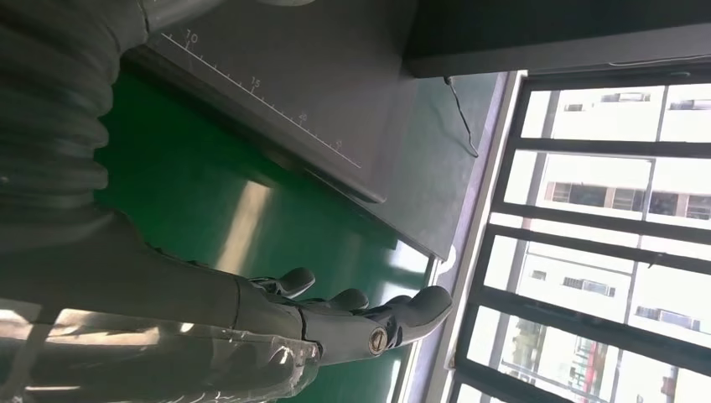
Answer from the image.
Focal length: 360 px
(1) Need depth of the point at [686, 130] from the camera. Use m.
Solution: roughly 2.43 m
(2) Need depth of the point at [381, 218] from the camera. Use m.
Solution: roughly 0.46 m
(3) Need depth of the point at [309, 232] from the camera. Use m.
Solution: roughly 0.41 m
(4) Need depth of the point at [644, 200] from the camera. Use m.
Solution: roughly 2.41 m
